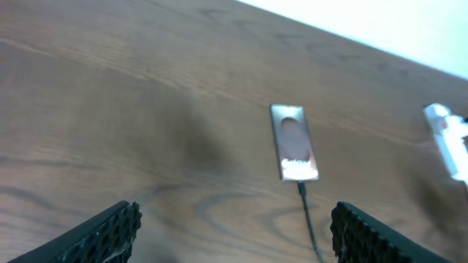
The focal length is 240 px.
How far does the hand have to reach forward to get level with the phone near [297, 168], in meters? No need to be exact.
about 0.30 m

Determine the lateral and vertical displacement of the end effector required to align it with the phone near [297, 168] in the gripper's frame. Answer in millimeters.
right 115 mm, down 183 mm

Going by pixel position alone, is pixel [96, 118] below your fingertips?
no

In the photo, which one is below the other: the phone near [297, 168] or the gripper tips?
the gripper tips

